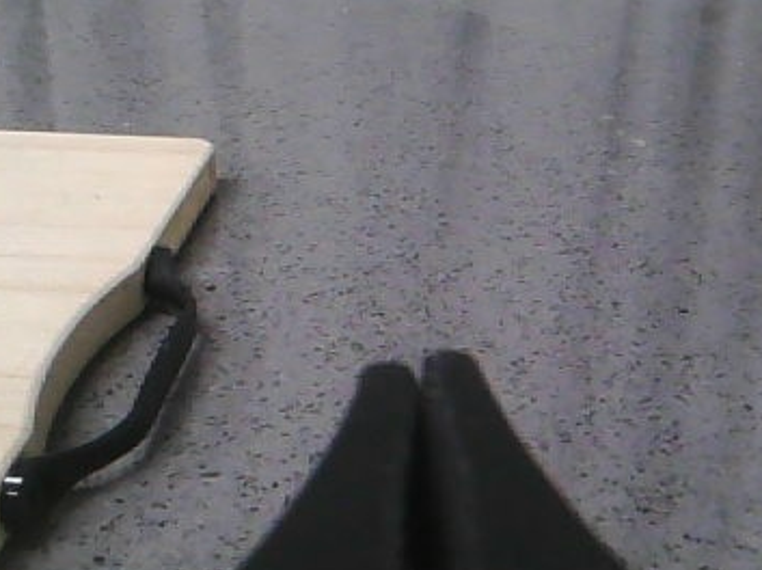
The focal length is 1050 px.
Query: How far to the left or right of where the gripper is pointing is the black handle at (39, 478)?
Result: left 8.3cm
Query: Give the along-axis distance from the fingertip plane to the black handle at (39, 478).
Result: 9.3cm
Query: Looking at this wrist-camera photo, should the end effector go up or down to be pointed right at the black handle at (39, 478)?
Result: down
